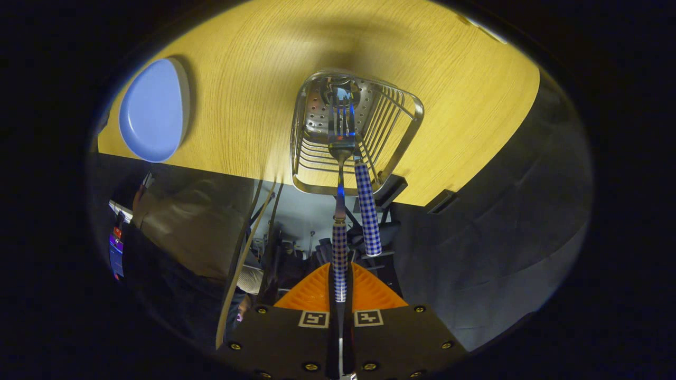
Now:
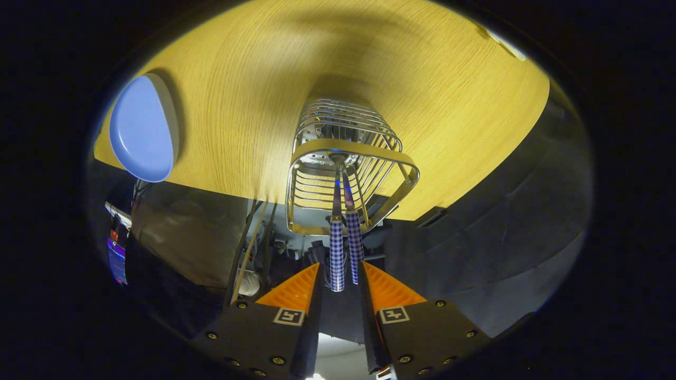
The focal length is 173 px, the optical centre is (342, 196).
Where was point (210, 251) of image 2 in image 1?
[213, 240]
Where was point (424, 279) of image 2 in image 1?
[435, 275]
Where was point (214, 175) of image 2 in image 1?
[220, 154]
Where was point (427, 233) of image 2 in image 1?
[437, 227]
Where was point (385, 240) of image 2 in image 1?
[395, 237]
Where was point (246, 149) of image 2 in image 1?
[254, 123]
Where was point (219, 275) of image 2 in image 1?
[221, 266]
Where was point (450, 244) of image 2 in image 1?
[461, 237]
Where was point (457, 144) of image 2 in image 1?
[460, 118]
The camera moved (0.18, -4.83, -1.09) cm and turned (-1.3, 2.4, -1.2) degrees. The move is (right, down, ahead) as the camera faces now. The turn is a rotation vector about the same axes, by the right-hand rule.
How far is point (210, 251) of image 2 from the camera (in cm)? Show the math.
Same point in image 1: (213, 240)
Lens distortion: too large to triangulate
Depth ≈ 30.6 cm
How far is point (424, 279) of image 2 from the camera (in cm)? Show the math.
Same point in image 1: (435, 275)
Lens distortion: too large to triangulate
Depth ≈ 74.1 cm
